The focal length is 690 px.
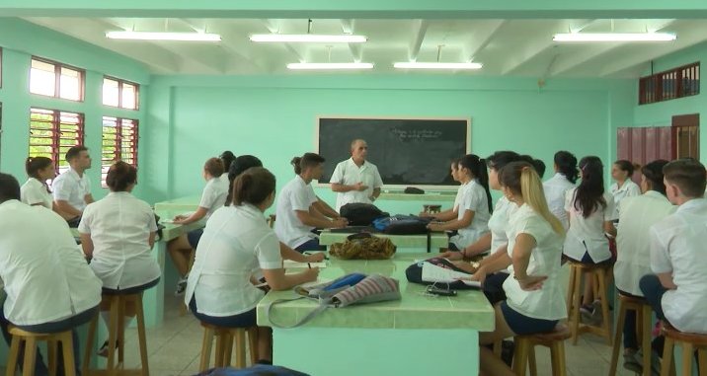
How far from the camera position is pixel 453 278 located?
3115 millimetres

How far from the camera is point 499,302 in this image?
3.47 m

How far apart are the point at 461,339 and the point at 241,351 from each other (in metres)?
1.25

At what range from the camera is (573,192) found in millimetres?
5352

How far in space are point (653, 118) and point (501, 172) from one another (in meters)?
8.40

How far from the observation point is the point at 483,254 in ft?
14.9

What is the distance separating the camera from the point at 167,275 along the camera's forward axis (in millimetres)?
6910

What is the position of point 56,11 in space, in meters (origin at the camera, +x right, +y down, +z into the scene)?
(-2.50, -1.49, 5.79)

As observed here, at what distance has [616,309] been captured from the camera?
512 centimetres

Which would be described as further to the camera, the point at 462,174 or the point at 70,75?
the point at 70,75

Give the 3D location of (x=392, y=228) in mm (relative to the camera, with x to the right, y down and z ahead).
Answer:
(271, 281, 4766)

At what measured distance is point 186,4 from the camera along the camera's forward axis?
18.8 ft

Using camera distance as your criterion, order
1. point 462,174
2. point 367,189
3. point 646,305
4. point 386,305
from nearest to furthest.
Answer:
point 386,305 → point 646,305 → point 462,174 → point 367,189

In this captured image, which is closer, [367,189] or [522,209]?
[522,209]

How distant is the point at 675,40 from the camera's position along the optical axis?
28.8ft

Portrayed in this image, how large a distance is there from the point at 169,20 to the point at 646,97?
7.68 meters

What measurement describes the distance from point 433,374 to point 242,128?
9909mm

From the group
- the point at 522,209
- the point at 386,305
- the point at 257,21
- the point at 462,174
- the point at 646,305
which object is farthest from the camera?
the point at 257,21

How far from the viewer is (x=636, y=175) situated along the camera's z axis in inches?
387

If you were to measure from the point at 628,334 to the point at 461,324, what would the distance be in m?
2.46

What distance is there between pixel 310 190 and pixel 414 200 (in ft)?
16.0

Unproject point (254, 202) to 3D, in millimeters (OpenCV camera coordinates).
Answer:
(-481, 72, 3326)

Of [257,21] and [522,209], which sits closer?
[522,209]
